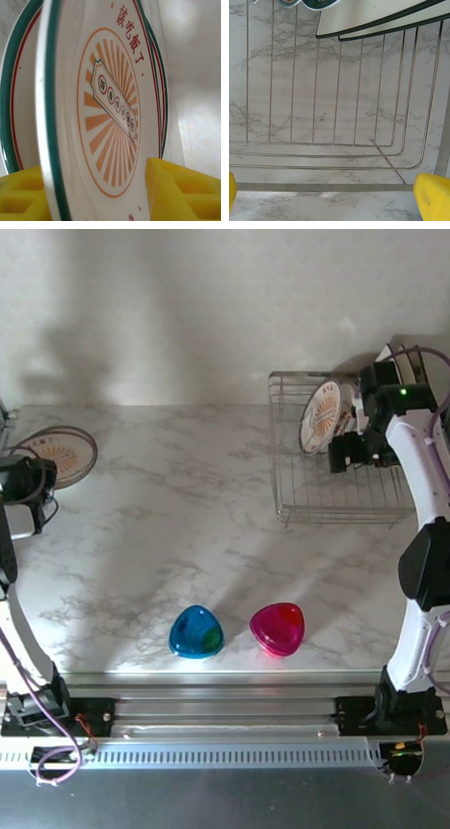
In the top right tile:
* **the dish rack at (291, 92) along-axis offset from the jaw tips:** 185 millimetres
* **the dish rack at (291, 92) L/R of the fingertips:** Left
